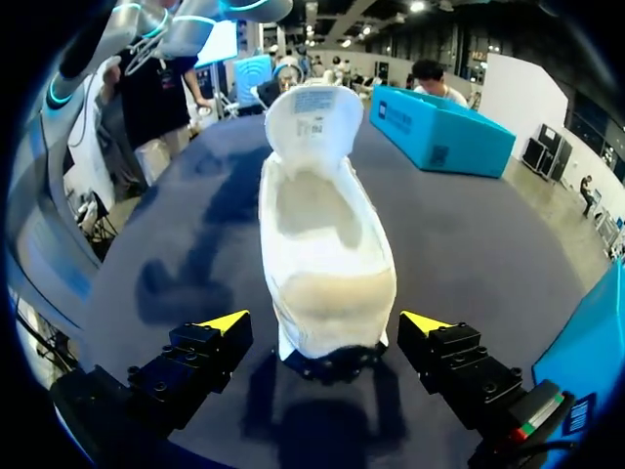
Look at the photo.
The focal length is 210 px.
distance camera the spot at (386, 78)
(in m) The depth is 5.003 m.
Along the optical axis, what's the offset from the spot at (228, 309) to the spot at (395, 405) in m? Approximately -0.059 m.
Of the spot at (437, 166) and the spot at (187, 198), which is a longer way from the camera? The spot at (437, 166), by depth.
